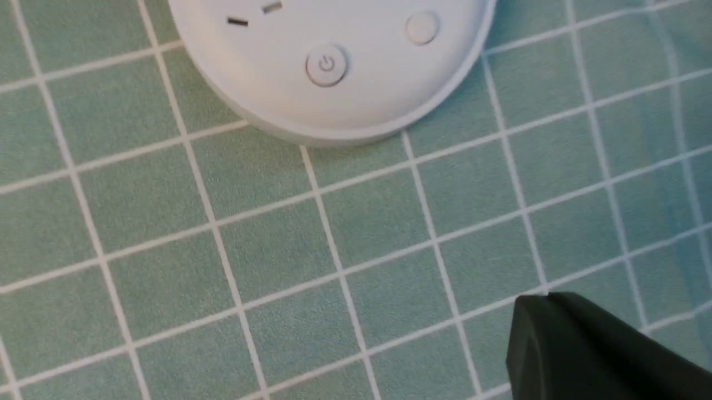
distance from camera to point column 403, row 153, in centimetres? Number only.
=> 22.8
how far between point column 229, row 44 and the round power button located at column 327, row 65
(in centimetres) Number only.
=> 3.6
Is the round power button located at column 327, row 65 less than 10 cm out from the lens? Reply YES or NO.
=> NO
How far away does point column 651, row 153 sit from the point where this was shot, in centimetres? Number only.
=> 25.1
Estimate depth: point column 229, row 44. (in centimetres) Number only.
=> 18.2
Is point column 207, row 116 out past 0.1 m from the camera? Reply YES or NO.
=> YES
